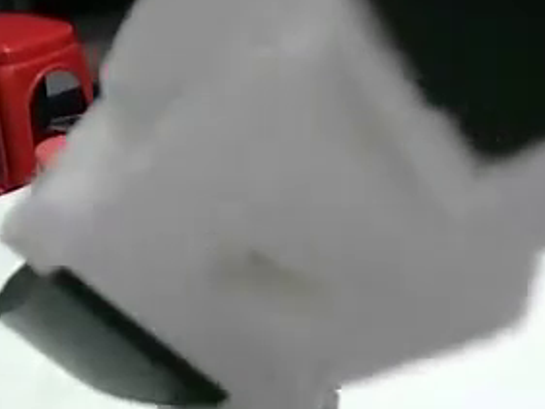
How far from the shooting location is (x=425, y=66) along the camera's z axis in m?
0.080

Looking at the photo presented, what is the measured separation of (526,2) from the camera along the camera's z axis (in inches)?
2.91

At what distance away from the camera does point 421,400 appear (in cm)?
35.1

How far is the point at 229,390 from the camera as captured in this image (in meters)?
0.108

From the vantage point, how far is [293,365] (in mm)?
107
